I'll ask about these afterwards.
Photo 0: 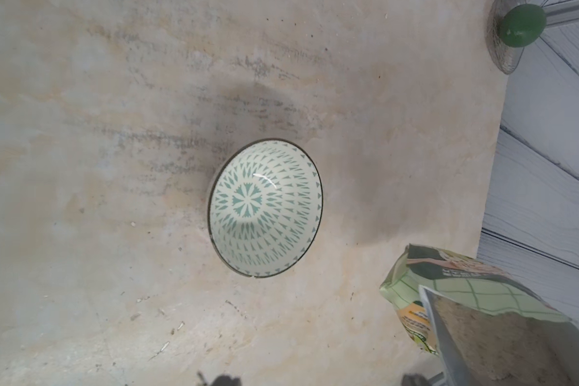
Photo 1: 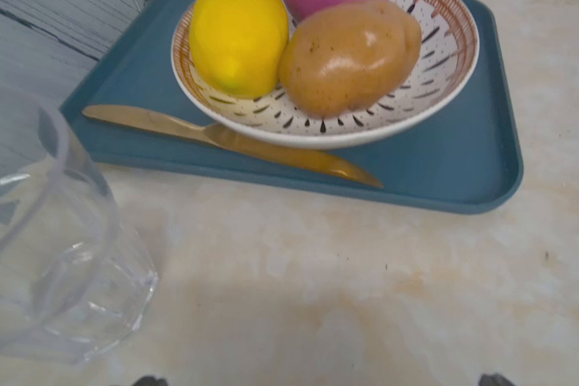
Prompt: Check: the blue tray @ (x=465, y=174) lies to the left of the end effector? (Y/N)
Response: N

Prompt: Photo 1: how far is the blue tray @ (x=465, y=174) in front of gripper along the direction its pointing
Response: Around 12 cm

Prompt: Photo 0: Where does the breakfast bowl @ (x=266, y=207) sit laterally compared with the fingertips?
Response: 4 cm to the left

